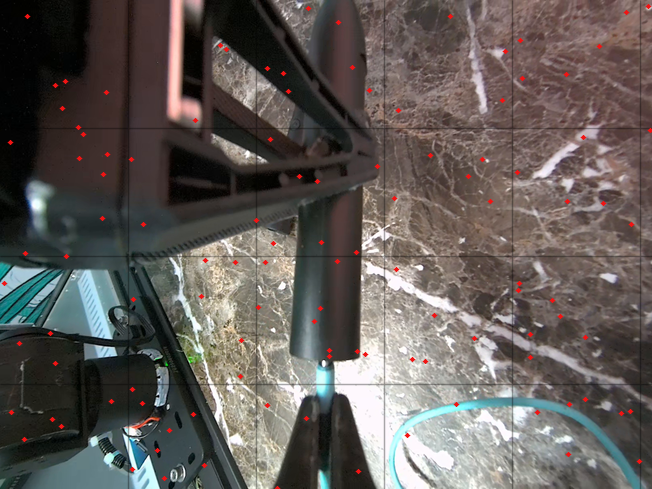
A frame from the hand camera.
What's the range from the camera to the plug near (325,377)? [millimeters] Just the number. 89
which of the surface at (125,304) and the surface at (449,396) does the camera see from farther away surface at (125,304)
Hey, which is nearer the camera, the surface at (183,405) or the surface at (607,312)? surface at (607,312)
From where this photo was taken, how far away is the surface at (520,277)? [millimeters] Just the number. 163
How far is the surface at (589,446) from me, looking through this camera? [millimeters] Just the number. 136
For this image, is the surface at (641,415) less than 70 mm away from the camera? no
